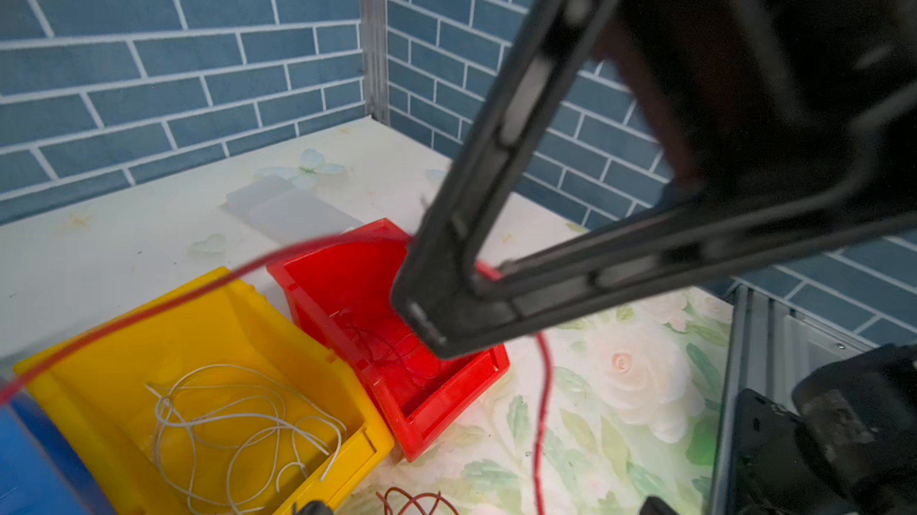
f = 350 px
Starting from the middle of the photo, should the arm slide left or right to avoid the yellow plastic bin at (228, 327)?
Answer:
Right
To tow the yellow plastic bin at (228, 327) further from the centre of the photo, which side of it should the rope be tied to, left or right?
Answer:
Left
